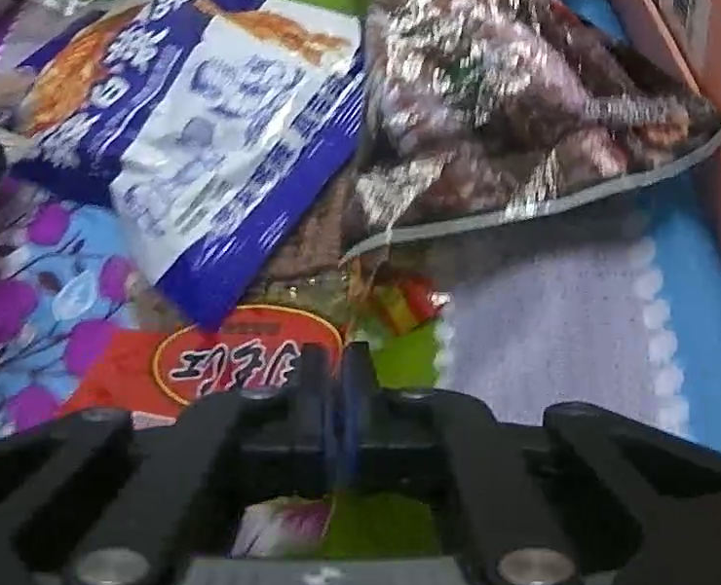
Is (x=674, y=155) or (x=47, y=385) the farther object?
(x=47, y=385)

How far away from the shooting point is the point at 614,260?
0.187m

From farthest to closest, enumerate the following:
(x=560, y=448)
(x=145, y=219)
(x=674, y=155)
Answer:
(x=145, y=219), (x=674, y=155), (x=560, y=448)

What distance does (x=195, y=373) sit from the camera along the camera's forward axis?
0.196 m

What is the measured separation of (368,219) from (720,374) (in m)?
0.100

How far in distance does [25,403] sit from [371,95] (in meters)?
0.137

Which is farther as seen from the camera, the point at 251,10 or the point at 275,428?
the point at 251,10

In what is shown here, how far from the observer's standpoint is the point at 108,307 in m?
0.221

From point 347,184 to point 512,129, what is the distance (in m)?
0.047

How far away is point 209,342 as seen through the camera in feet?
0.655

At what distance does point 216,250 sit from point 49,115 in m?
0.104

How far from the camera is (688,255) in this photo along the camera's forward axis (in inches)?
7.13

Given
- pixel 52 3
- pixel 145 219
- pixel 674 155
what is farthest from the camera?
pixel 52 3

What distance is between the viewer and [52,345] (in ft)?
0.703

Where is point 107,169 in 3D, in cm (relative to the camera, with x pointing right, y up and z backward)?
(-8.7, 4.1, -23.5)

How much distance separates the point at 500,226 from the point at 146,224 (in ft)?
0.353

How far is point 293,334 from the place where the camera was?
19.5 centimetres

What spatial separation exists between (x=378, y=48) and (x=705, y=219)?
0.335 feet

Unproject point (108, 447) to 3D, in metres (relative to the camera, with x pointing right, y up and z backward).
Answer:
(-0.031, -0.020, -0.084)

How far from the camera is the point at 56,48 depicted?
284mm

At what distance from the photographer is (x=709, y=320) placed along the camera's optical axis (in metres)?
0.172

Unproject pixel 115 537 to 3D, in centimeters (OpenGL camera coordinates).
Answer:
(-2.3, -2.4, -6.4)

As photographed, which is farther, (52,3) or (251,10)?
(52,3)
